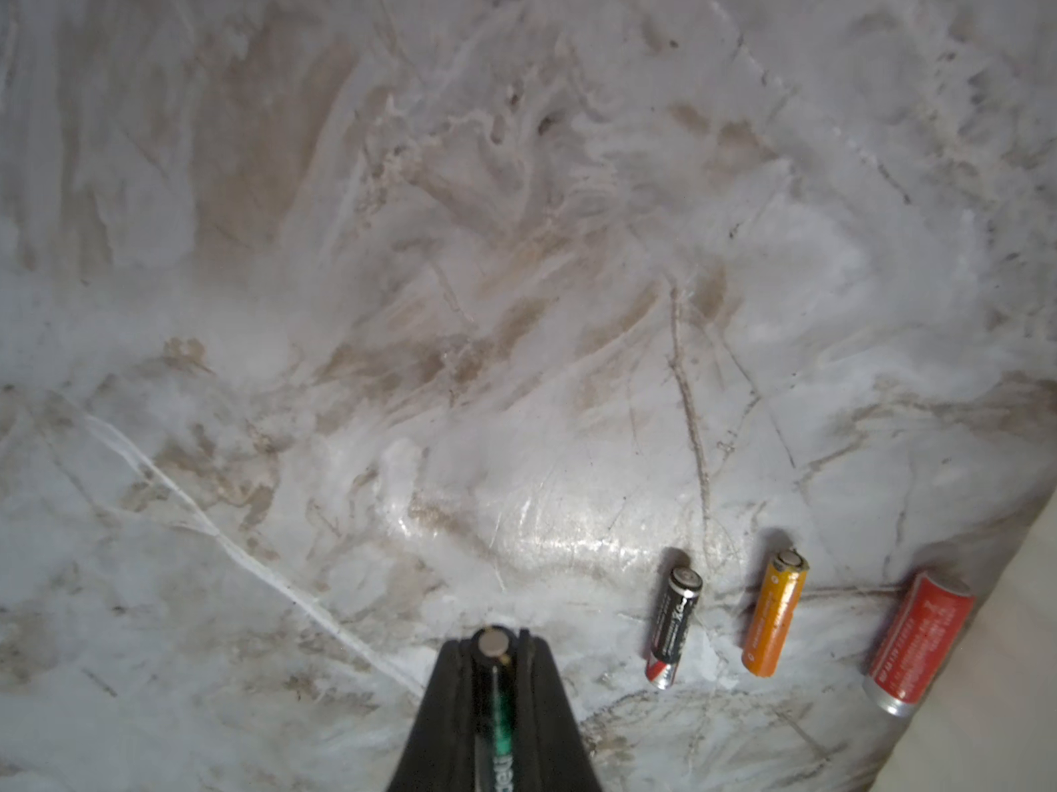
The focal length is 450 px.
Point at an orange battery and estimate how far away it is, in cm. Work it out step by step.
Position in the image: (774, 613)
Edge pixels: (754, 674), (793, 549)
Span in the image = √((793 - 754)² + (674 - 549)²) = 131 px
Actual span ≈ 4.5 cm
Distance from the camera = focal length · actual span / span in the image = 450 · 4.5 / 131 = 15.5 cm
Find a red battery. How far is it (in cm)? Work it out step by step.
Position in the image: (917, 644)
Edge pixels: (883, 709), (949, 579)
Span in the image = √((949 - 883)² + (709 - 579)²) = 146 px
Actual span ≈ 4.9 cm
Distance from the camera = focal length · actual span / span in the image = 450 · 4.9 / 146 = 15.1 cm
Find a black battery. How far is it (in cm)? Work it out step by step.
Position in the image: (671, 625)
Edge pixels: (652, 683), (688, 565)
Span in the image = √((688 - 652)² + (683 - 565)²) = 123 px
Actual span ≈ 4.3 cm
Distance from the camera = focal length · actual span / span in the image = 450 · 4.3 / 123 = 15.7 cm
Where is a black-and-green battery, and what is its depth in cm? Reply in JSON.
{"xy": [496, 712], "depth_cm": 8.1}
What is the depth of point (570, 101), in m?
0.108
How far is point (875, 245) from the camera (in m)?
0.115
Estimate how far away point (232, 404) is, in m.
0.139
